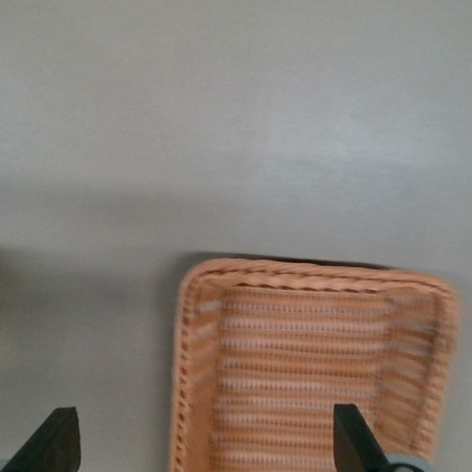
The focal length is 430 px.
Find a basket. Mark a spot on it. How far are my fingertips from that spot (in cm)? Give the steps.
Where the fingertips would meet: pixel (206, 413), depth ≈ 16.4 cm
Basket: pixel (311, 388), depth ≈ 44.6 cm
Ahead = object depth − fingertip depth = 44.6 − 16.4 = 28.2 cm
Right of the fingertips ≈ 8.9 cm
Down from the fingertips ≈ 7.8 cm
Distance = √(ahead² + right² + down²) = √(28.2² + 8.9² + 7.8²) = 30.6 cm
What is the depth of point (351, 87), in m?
0.394
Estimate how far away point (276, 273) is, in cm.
38.0
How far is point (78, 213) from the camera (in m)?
0.409
